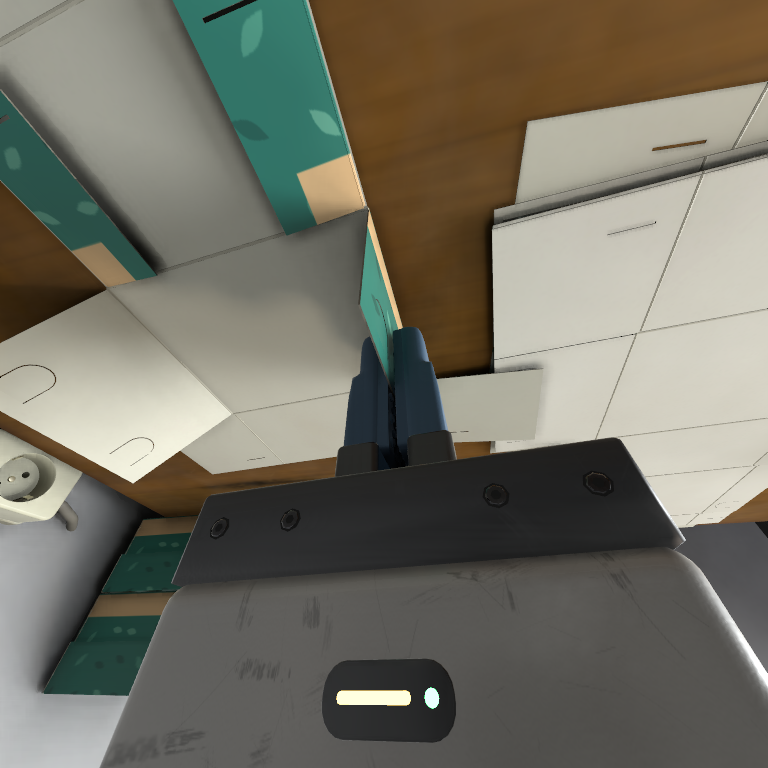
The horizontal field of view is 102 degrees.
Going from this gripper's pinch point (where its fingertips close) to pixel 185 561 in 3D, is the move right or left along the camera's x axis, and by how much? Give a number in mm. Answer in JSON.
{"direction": "left", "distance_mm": 50}

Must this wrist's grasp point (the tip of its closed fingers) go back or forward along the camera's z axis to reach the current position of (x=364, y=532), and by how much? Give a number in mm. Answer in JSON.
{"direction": "back", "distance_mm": 70}

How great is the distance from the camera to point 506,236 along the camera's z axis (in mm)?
130

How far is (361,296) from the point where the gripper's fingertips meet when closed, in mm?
56

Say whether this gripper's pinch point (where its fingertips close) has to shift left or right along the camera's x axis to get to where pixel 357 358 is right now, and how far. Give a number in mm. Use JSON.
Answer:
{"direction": "left", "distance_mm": 23}

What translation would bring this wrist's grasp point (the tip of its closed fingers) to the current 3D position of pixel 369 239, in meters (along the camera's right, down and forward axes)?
(-0.013, -0.044, -0.020)

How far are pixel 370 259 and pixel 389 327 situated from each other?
26 mm

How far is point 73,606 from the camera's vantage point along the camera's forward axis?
1.027 feet

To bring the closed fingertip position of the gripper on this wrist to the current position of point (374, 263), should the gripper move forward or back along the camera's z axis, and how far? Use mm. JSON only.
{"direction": "back", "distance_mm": 19}

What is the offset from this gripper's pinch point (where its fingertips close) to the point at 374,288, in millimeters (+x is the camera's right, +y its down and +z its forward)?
(-10, -24, -30)

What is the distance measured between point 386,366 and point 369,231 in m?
0.06

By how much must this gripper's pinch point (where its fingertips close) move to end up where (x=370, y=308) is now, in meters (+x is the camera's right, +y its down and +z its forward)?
(-0.011, -0.014, -0.044)

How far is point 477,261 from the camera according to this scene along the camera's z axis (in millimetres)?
144

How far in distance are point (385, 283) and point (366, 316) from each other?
59 millimetres

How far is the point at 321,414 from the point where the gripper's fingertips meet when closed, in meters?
0.11

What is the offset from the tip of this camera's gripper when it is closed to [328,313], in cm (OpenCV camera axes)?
(-3.7, -3.0, 3.2)

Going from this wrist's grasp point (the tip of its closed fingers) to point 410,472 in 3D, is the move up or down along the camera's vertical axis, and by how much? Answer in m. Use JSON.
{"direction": "down", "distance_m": 0.027}

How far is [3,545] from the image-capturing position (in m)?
0.27

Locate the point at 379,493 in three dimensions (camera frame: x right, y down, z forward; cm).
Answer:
(-0.1, 2.3, 6.5)

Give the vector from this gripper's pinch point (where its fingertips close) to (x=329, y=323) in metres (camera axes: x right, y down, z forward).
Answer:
(-0.037, -0.025, 0.037)
